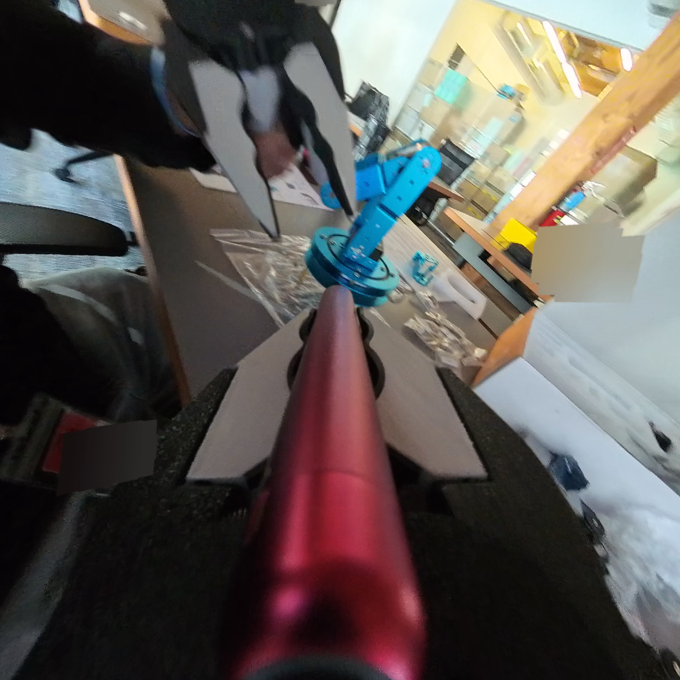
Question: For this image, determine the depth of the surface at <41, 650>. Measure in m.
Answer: 0.041 m

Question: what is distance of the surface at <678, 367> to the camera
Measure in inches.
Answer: 17.7 in

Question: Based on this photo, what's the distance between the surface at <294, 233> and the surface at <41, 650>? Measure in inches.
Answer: 19.4 in

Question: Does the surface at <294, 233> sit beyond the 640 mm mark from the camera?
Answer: no

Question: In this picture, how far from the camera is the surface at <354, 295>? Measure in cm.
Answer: 32.5 cm

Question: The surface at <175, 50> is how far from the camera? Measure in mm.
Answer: 154 mm

